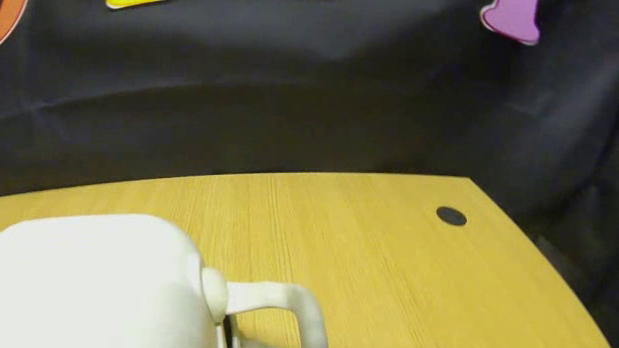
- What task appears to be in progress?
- None is apparent; nothing is being handled.
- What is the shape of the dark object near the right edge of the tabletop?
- Round and flat
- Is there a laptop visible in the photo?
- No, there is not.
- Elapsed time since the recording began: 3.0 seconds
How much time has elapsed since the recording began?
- The elapsed time is 3.0 seconds.
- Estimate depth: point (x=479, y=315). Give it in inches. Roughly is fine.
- Close to 12 in.
